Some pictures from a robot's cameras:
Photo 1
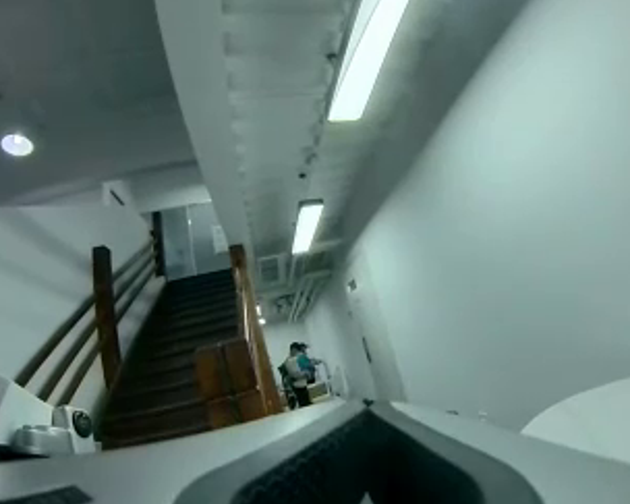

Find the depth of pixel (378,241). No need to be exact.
278 cm
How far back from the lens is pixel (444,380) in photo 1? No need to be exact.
211 cm
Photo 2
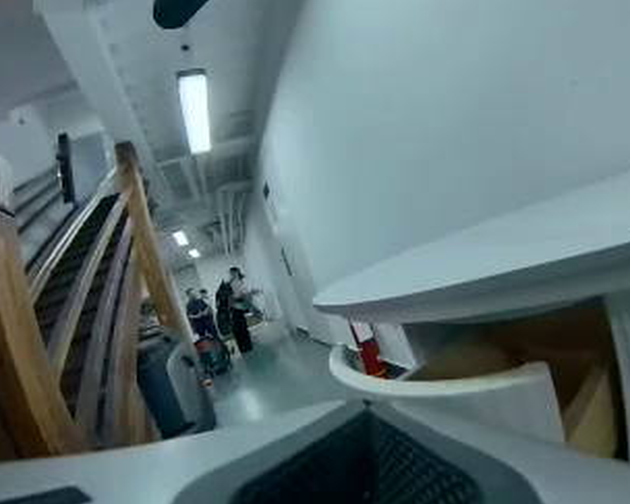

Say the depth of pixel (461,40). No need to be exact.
69 cm
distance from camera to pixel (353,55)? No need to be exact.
120 cm
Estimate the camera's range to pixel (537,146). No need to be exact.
59 cm
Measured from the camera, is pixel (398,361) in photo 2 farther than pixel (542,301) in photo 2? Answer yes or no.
yes
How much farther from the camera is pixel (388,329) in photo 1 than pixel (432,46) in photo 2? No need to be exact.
216 cm
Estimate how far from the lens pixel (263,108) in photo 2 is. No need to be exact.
267 cm
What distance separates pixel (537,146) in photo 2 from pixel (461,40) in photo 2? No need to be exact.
37 cm
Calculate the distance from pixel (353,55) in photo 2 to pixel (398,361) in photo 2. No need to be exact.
159 cm
